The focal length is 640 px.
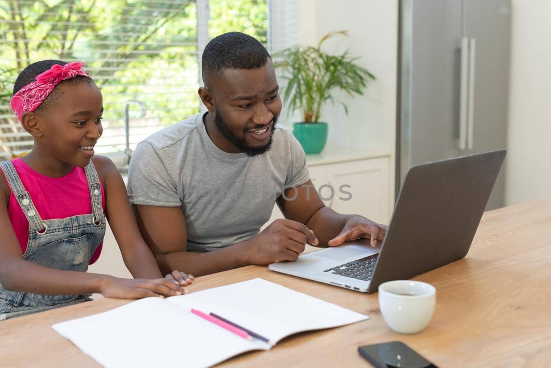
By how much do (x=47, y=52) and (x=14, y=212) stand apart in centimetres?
168

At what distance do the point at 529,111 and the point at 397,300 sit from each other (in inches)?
126

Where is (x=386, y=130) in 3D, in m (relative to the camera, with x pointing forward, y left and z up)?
(3.40, -0.58, 0.28)

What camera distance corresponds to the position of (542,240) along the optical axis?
60.3 inches

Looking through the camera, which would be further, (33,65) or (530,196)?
(530,196)

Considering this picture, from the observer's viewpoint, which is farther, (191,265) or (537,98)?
(537,98)

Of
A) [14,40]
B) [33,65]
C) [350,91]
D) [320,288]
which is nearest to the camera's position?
[320,288]

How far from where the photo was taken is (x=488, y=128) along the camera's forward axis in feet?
12.2

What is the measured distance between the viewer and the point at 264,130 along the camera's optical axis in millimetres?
1600

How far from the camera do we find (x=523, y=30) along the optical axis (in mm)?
3770

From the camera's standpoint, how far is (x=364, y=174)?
3312mm

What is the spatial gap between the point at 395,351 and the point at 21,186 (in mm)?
924

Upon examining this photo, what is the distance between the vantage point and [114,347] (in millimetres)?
887

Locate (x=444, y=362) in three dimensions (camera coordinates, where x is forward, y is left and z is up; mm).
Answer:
(844, -222, -235)

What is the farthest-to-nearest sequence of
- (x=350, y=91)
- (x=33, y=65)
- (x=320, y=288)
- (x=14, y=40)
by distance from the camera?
(x=350, y=91) > (x=14, y=40) > (x=33, y=65) > (x=320, y=288)

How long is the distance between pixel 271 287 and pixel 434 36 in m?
2.54

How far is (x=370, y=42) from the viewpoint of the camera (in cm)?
340

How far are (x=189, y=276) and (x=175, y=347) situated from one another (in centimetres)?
33

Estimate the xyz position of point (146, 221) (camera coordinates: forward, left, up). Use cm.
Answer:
(159, 33, -9)

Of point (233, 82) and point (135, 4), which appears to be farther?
point (135, 4)

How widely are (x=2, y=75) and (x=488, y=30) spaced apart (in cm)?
259

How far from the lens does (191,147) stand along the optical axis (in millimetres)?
1672

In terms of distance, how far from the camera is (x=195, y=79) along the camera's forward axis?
11.1ft
